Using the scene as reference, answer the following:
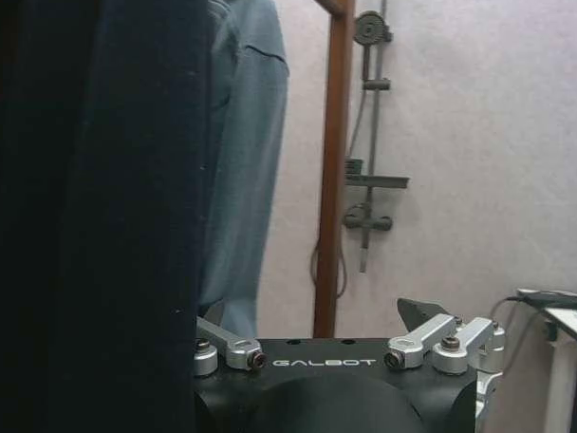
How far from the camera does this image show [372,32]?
4.165 ft

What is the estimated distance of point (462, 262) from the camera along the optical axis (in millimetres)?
1438

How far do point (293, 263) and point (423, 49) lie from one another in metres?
0.98

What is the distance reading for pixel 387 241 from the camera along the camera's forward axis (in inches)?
58.84

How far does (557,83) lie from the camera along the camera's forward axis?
132.6 centimetres

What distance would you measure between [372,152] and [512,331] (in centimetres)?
85.6

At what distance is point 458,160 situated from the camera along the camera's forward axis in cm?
141.6

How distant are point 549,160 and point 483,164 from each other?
0.22 meters

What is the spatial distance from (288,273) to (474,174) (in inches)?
32.82

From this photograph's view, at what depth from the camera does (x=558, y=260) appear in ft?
4.48

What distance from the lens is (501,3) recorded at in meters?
1.35

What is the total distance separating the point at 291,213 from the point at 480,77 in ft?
2.90

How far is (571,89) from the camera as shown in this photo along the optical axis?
1318mm

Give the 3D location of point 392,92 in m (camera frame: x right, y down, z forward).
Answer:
(0.405, -0.482, 1.452)

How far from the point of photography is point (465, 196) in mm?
1419

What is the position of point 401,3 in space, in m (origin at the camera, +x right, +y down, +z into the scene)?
(0.433, -0.814, 1.422)

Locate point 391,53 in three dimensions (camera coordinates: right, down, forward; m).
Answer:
(0.399, -0.630, 1.442)

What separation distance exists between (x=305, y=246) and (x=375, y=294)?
348mm
